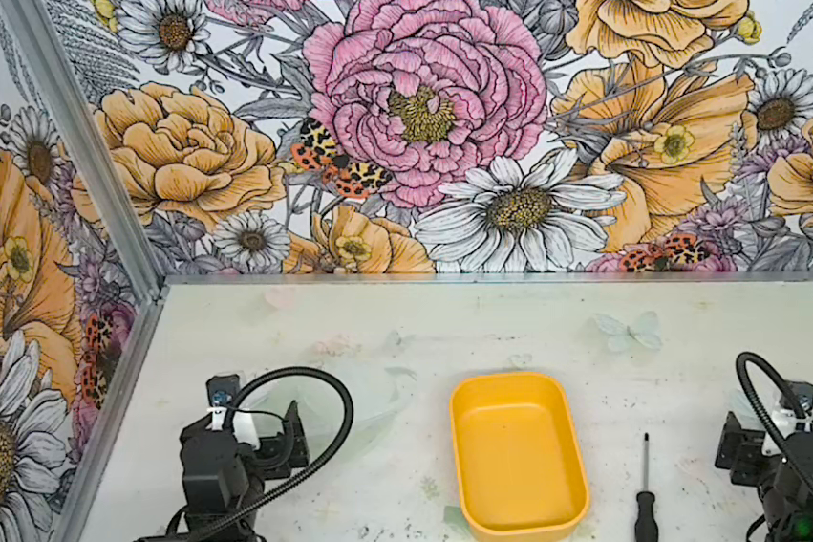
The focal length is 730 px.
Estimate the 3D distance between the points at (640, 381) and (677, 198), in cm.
30.4
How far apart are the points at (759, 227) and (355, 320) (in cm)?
68.9
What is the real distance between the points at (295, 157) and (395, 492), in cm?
52.3
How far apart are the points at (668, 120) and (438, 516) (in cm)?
64.9
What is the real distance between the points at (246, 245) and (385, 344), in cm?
30.7
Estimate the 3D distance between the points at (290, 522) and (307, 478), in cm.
28.5
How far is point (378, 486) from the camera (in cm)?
99.0
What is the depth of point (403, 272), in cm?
127.7
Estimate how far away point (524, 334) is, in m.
1.164
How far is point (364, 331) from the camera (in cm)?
117.0
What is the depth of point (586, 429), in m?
1.042
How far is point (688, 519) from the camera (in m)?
0.967
